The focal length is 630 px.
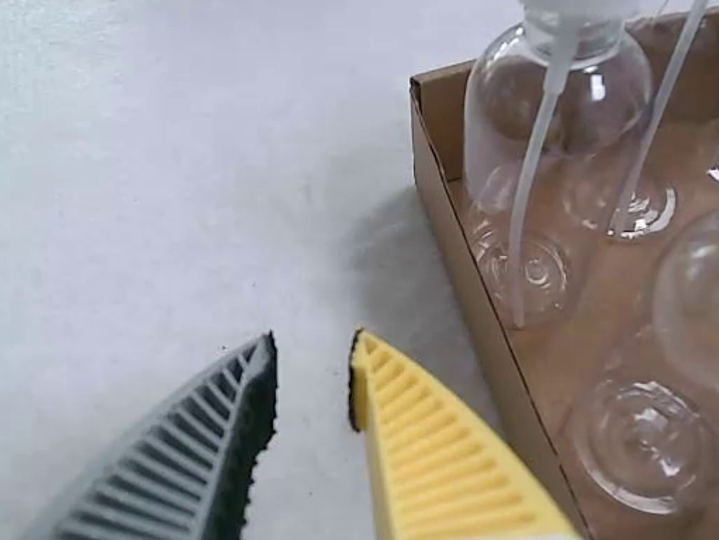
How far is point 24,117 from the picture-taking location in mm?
300

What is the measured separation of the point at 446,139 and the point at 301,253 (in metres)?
0.07

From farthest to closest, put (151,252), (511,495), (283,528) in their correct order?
(151,252) > (283,528) > (511,495)

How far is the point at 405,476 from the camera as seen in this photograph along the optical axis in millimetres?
98

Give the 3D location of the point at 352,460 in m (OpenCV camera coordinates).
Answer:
(-0.002, 0.058, 0.194)

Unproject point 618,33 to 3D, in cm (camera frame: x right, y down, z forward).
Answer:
(5.2, -4.8, 13.0)

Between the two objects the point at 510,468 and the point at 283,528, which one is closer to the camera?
the point at 510,468

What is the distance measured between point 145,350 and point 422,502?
15.4 centimetres

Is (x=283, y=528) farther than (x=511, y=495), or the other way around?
(x=283, y=528)

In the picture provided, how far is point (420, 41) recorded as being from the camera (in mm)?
306

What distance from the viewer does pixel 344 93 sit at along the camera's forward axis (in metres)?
0.29

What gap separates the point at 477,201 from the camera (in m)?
0.17

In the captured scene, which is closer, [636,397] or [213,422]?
[213,422]

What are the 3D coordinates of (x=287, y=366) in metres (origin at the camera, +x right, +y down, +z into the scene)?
(-0.024, 0.033, 0.214)

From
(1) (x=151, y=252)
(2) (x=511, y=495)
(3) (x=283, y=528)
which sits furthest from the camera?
(1) (x=151, y=252)

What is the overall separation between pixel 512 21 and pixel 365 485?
0.23m

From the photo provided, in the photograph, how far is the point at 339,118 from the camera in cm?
28.1

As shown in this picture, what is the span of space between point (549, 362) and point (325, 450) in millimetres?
76

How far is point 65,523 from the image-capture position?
0.266 feet

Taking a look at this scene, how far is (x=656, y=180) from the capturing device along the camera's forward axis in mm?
239

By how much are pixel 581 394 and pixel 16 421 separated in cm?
18.4

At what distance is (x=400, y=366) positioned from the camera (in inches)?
4.97

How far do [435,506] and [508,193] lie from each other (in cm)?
9.0
